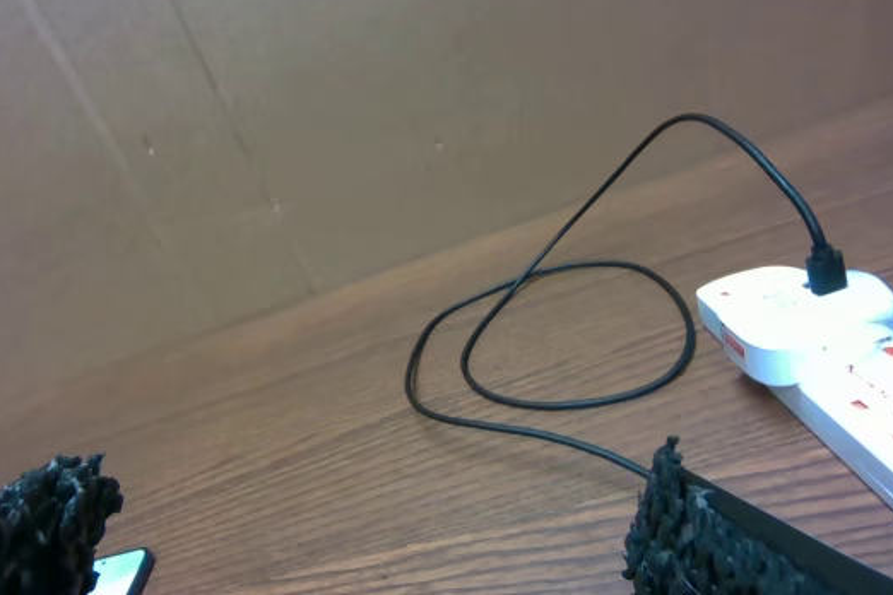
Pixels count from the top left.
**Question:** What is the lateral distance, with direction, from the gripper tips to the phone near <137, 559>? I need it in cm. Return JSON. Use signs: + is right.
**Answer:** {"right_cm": -15.8}

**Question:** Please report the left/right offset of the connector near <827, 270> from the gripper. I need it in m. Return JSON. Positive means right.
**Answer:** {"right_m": 0.213}

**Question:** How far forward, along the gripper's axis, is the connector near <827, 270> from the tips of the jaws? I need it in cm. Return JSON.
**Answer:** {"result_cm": 16.9}

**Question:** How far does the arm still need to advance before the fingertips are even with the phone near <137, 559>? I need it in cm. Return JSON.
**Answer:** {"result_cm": 18.3}

